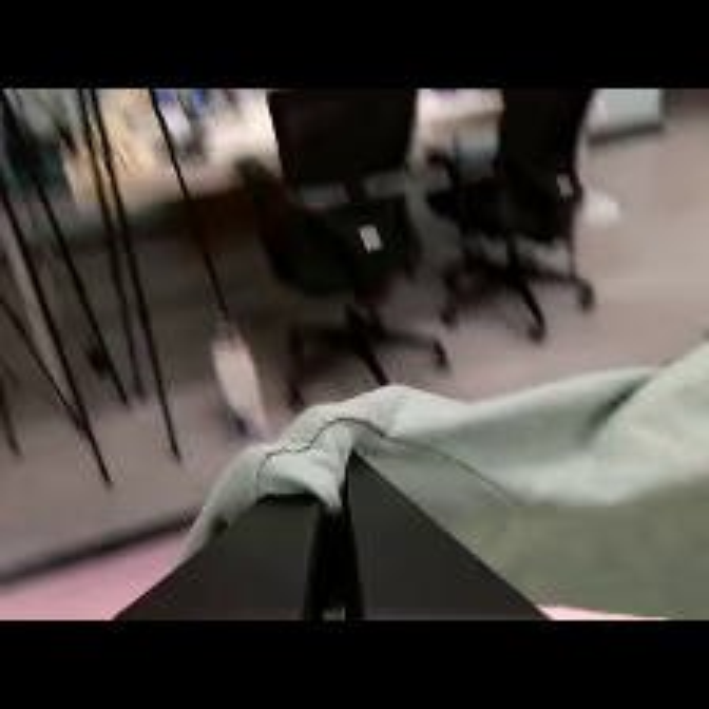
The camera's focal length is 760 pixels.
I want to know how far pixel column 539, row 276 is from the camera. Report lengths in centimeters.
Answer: Roughly 236.3 centimeters from the viewpoint.
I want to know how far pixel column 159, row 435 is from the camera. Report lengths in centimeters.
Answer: Roughly 203.9 centimeters from the viewpoint.
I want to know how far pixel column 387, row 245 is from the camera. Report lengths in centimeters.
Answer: Roughly 177.6 centimeters from the viewpoint.
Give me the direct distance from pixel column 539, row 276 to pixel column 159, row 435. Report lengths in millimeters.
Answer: ~1244 millimeters
